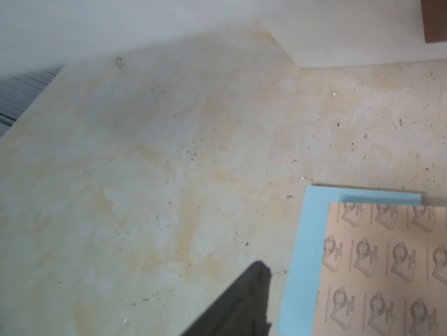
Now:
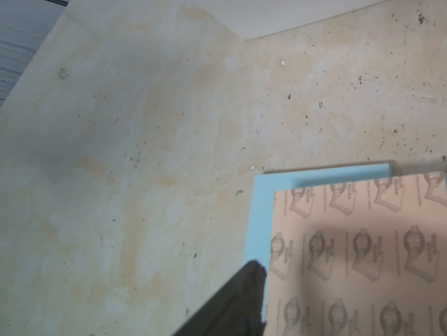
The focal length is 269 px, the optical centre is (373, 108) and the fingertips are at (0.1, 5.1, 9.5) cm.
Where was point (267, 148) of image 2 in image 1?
[316, 164]
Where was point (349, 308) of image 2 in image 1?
[387, 300]
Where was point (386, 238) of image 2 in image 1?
[419, 251]
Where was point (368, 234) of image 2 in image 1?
[405, 246]
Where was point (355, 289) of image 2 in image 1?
[392, 286]
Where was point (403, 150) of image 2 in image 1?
[432, 185]
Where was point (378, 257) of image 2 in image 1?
[412, 265]
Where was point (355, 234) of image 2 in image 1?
[394, 245]
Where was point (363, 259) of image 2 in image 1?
[400, 264]
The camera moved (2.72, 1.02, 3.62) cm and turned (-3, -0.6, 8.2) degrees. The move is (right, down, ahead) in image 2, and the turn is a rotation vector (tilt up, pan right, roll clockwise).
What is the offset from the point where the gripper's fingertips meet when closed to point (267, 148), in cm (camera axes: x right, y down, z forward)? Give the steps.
Same point in image 1: (316, 164)
Lens distortion: small
With the camera's turn undone = (316, 164) rotated by (3, 0.6, -8.2) degrees = (327, 157)
Shift in x = 327 - 267 = 60 px
Pixels from centre = 327 - 373 = -46 px
Depth = (focal length * move right - pixels from centre * move ahead) / shift = (269 * 2.72 - (-46) * 3.62) / 60 = (731.68 - (-166.52)) / 60 = 898.2 / 60 = 15.0 cm
Right of the camera = (x - centre x) * depth / focal length = (267 - 373) * 15.0 / 269 = -5.9 cm
Down from the camera = (y - centre y) * depth / focal length = (148 - 108) * 15.0 / 269 = 2.2 cm
Offset = (right, down, depth) - fingertips = (-5.9, 2.2, 15.0) - (0.1, 5.1, 9.5) = (-6.0, -2.9, 5.5) cm
Between the fingers? no
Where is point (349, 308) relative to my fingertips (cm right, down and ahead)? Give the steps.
Same point in image 1: (387, 300)
Lens distortion: small
With the camera's turn undone = (387, 300) rotated by (3, 0.6, -8.2) degrees = (415, 276)
Shift in x = 415 - 349 = 66 px
Pixels from centre = 415 - 373 = 42 px
Depth = (focal length * move right - pixels from centre * move ahead) / shift = (269 * 2.72 - 42 * 3.62) / 66 = (731.68 - 152.04) / 66 = 579.64 / 66 = 8.8 cm
Right of the camera ~ -0.8 cm
Down from the camera ~ 6.1 cm
Offset = (right, down, depth) - fingertips = (-0.8, 6.1, 8.8) - (0.1, 5.1, 9.5) = (-0.9, 1.0, -0.7) cm
Between the fingers? yes
